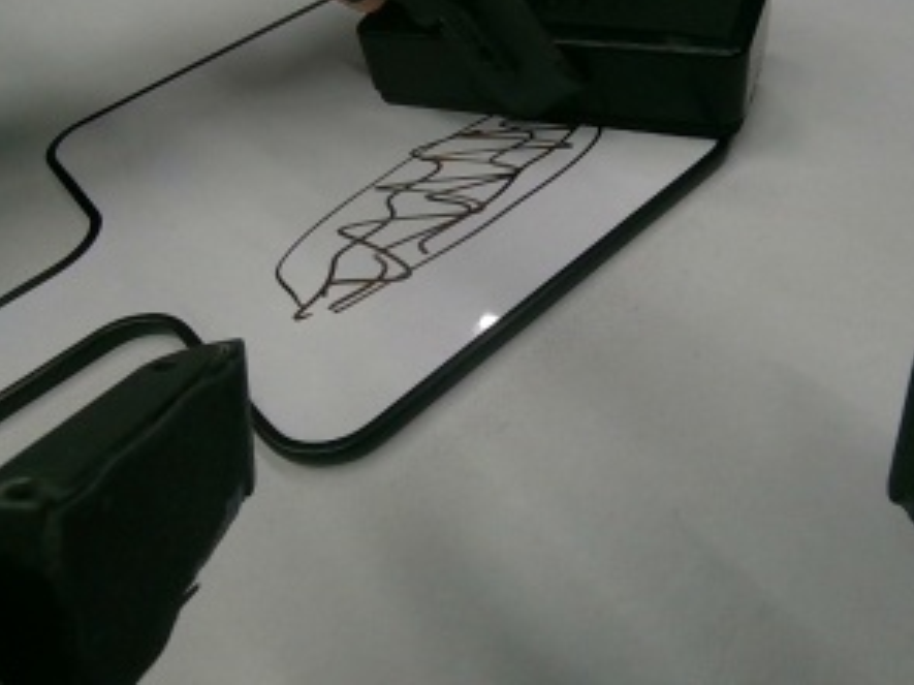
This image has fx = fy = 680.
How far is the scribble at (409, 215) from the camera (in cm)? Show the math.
True span: about 9.8 cm
Opposite edges: (289, 296), (546, 124)
Span in pixels = sqrt((546 - 289)^2 + (296 - 124)^2) = 309 px
Depth = focal length * true span / span in pixels = 680 * 9.8 / 309 = 21.6 cm
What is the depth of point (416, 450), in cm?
15.4
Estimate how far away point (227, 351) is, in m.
0.09
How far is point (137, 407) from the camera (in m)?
0.07
